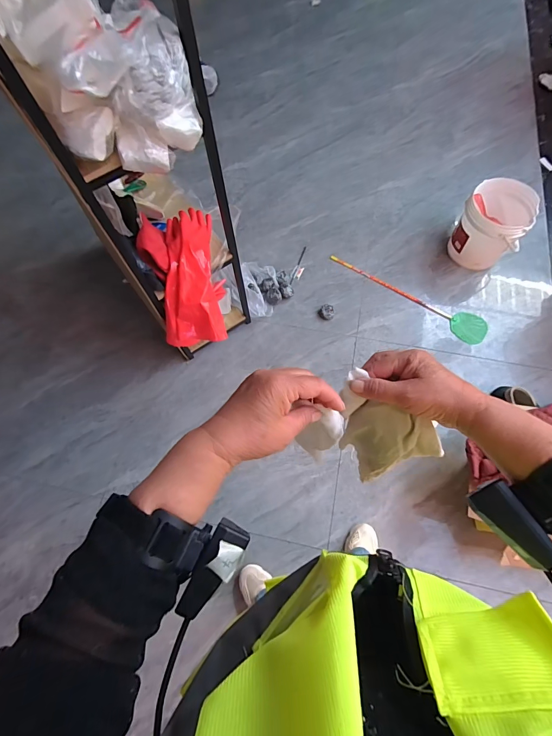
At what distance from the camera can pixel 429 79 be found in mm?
1925

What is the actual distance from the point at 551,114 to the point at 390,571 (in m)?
2.489

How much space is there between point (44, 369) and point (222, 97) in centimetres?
169.3

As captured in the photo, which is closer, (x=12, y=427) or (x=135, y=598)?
(x=135, y=598)

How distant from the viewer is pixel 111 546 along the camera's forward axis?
0.756 ft

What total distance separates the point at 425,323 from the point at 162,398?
1.096 metres

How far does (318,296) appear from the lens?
1.470m

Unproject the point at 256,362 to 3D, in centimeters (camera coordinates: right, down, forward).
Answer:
(-7.8, -2.2, 136.2)

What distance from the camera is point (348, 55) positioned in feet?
6.570

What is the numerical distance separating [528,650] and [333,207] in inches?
68.51

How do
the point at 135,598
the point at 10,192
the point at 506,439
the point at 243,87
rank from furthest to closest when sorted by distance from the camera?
1. the point at 243,87
2. the point at 10,192
3. the point at 506,439
4. the point at 135,598

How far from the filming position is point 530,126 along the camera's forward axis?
178.2 centimetres

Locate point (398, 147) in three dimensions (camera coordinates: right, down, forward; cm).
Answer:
(63.3, -113.6, 178.4)

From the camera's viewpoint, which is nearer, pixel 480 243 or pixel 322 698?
pixel 322 698

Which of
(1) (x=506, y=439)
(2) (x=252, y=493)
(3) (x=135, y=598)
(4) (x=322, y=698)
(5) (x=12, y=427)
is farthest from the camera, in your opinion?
(5) (x=12, y=427)

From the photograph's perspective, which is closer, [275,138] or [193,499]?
[193,499]

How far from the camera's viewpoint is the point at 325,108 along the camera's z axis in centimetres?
185.7

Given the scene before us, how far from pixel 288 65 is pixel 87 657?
2609 mm

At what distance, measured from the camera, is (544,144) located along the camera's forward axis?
171.0 cm

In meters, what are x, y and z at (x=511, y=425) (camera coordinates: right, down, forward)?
(0.193, 0.047, 0.284)

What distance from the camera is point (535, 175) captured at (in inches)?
65.63

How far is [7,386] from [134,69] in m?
1.408

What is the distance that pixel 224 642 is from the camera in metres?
0.300
